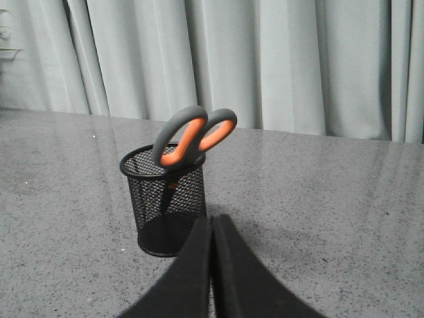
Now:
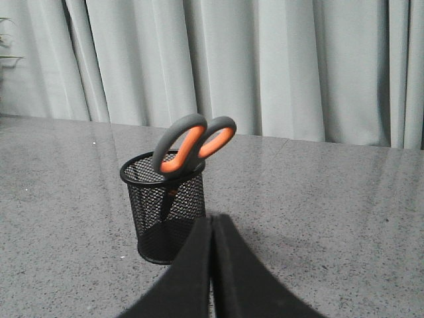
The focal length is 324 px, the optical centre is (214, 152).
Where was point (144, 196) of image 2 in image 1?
[144, 189]
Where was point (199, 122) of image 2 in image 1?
[199, 115]
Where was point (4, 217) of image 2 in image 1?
[4, 210]
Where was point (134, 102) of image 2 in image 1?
[134, 95]
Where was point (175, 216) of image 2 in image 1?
[176, 209]
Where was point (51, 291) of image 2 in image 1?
[51, 283]
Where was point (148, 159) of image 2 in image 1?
[148, 152]
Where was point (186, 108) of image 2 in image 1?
[186, 101]
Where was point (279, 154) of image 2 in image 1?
[279, 148]
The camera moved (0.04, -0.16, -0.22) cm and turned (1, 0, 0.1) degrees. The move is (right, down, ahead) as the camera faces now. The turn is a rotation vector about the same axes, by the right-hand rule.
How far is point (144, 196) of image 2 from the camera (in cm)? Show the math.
Match in image 1: (144, 189)
Lens distortion: small
With the camera's turn undone = (144, 189) rotated by (-1, 0, -0.1) degrees = (144, 195)
Parallax in y = 195 - 196 = -1 px, too small to triangulate
Depth by eye ≈ 30.9 cm
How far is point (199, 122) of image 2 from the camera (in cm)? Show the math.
Match in image 1: (199, 115)
Lens distortion: small
With the camera's turn undone = (199, 115) rotated by (-1, 0, -0.1) degrees = (199, 121)
Parallax in y = 121 - 122 = -1 px, too small to triangulate
Depth by eye ≈ 25.3 cm
